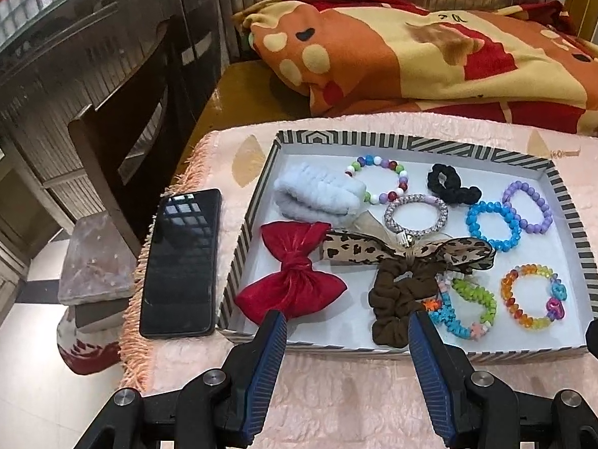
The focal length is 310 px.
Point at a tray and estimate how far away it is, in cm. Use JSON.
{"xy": [339, 329], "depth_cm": 24.0}
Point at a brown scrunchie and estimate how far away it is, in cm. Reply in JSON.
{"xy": [393, 299], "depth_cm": 23.4}
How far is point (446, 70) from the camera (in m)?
0.327
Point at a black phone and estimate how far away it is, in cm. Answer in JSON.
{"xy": [178, 280], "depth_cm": 25.4}
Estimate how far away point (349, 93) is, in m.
0.343
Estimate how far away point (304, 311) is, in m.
0.228
